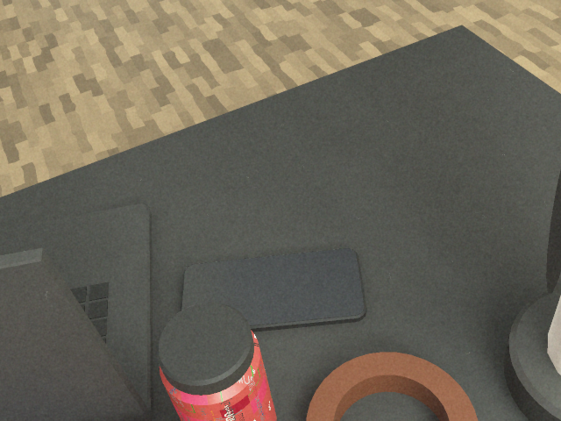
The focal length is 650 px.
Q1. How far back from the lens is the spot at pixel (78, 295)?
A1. 54.5cm

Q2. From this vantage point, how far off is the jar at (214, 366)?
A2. 36.6cm

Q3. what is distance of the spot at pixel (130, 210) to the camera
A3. 61.1cm

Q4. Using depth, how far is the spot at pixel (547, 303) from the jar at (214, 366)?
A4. 24.9cm

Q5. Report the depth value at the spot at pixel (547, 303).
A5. 46.3cm

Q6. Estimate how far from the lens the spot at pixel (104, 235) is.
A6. 59.2cm

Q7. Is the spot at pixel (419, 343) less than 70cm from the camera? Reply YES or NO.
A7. YES

